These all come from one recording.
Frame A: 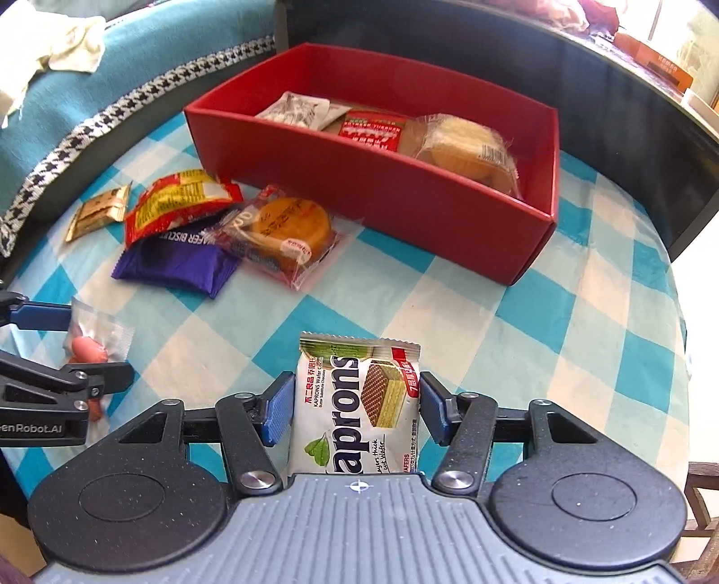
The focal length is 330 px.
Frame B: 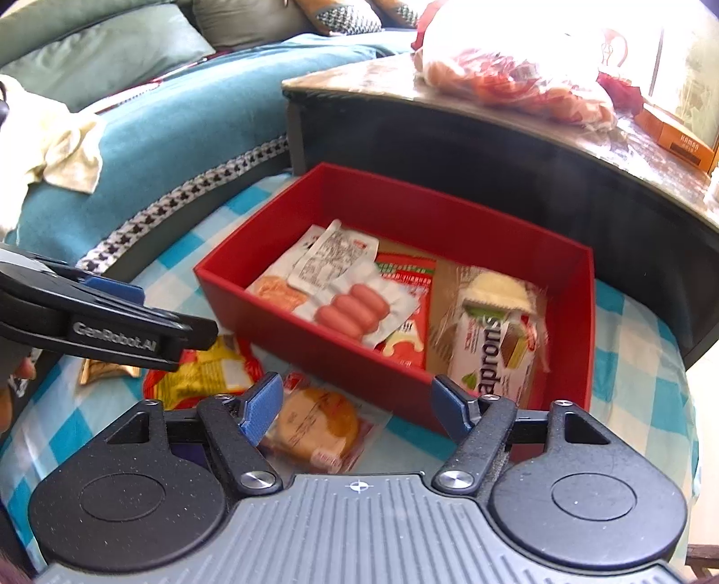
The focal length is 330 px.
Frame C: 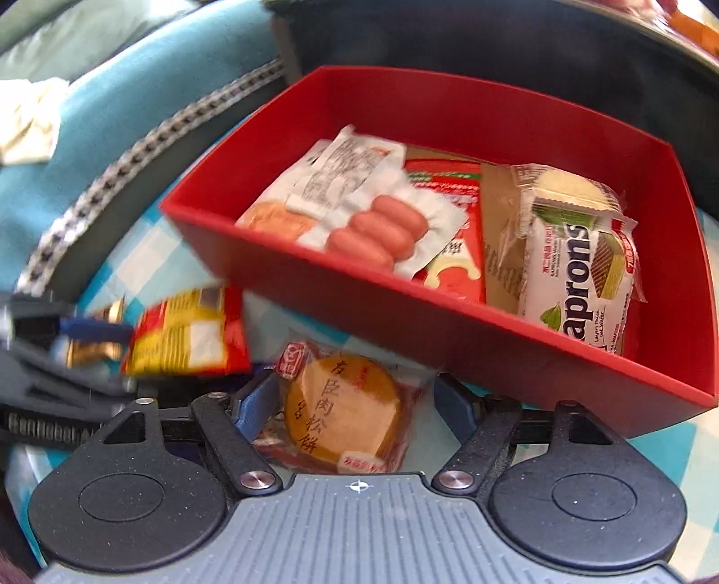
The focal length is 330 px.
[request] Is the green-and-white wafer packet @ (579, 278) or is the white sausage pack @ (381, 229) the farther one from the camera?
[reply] The farther one is the white sausage pack.
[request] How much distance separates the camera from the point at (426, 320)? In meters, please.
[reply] It's roughly 0.116 m from the lens.
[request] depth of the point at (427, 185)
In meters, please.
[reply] 0.209 m.
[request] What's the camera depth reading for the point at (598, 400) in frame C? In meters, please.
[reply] That's 0.103 m.
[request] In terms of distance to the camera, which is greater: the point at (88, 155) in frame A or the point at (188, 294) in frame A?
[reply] The point at (88, 155) in frame A is deeper.
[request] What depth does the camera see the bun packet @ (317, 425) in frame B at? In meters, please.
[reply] Looks like 0.201 m.
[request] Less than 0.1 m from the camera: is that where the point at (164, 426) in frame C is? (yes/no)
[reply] yes
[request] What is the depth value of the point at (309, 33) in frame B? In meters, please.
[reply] It's about 0.955 m away.
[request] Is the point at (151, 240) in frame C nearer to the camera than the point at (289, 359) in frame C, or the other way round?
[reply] Closer: the point at (289, 359) in frame C
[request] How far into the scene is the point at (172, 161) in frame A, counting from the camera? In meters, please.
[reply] I'd estimate 0.277 m.
